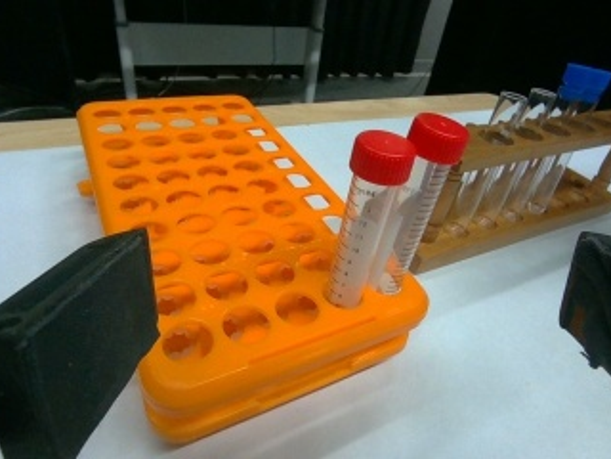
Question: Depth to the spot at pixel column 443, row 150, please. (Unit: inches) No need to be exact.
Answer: Approximately 6 in

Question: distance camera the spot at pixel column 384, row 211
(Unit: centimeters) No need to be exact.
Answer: Approximately 15 cm

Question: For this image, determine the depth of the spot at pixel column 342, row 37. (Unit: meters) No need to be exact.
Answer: Approximately 2.28 m

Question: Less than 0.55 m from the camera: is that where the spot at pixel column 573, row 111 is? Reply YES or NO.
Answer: YES

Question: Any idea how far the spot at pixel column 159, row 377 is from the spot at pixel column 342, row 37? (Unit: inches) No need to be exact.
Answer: Approximately 95 in

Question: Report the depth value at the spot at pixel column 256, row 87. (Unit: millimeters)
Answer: Approximately 2128 mm

